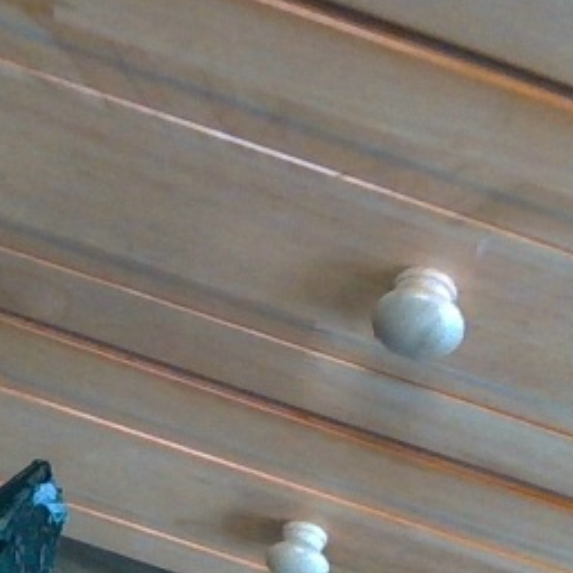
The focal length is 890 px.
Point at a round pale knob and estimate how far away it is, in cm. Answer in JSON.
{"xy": [419, 323], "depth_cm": 23.8}
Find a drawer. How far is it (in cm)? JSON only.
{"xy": [186, 475], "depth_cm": 34.9}
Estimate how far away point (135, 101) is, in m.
0.227
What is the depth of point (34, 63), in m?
0.225
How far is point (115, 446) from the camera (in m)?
0.346
